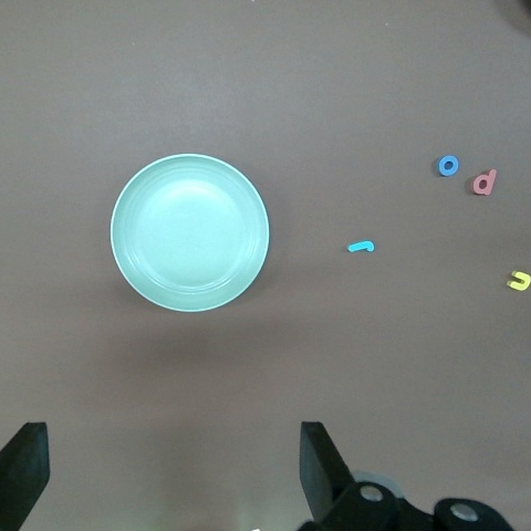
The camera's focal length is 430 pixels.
How far does the arm still need to advance before the fingertips are even with the green plate located at column 190, row 235?
Options: 1.553 metres | 0.397 metres | 0.200 metres | 0.785 metres
Answer:
0.397 metres
In the gripper's own coordinates, how far up or down is the green plate located at column 190, row 235 from its approach axis?
Options: 0.073 metres up | 0.073 metres down
Answer:
0.073 metres up
